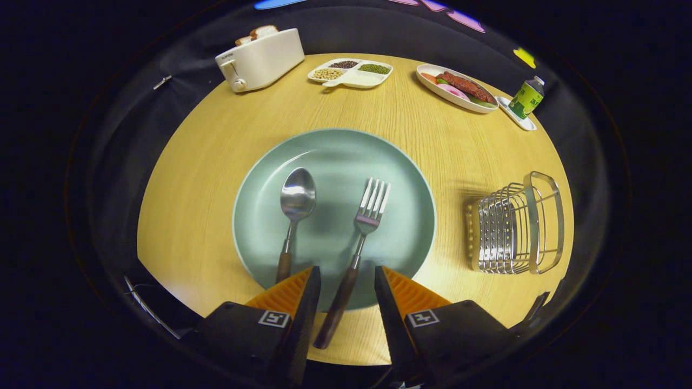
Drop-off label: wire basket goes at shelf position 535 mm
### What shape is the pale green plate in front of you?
Round, like a circle

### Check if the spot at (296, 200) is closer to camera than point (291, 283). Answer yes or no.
No.

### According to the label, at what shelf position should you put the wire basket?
The wire basket should go at shelf position 535 mm.

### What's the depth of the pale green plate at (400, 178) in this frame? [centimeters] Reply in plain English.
It's 18.3 cm away.

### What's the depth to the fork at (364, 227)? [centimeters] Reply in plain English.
That's 17.0 cm.

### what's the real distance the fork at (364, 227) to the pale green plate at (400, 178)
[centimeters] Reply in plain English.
Around 7.1 cm.

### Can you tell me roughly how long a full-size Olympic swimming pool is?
An Olympic swimming pool is 50 metres long.

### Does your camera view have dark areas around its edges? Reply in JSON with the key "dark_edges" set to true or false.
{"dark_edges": true}

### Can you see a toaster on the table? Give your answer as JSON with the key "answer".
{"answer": "yes"}

